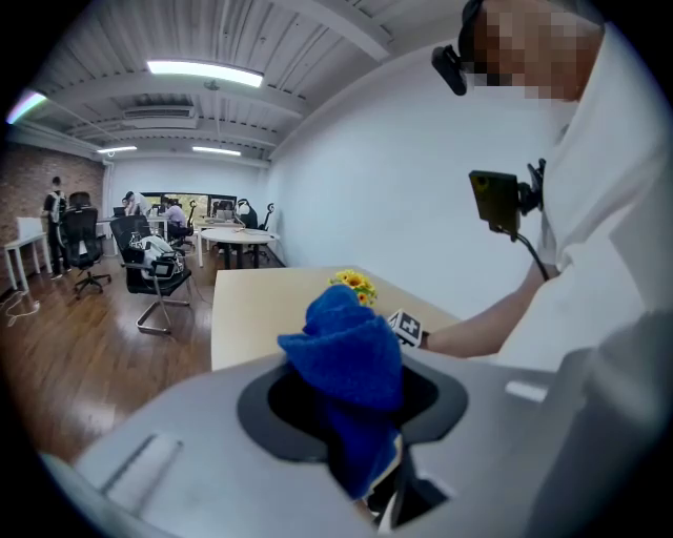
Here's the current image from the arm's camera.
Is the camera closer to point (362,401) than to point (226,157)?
Yes.
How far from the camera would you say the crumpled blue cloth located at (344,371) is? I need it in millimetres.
68
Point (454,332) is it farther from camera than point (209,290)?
No.
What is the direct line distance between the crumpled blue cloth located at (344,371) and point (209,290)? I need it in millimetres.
2259
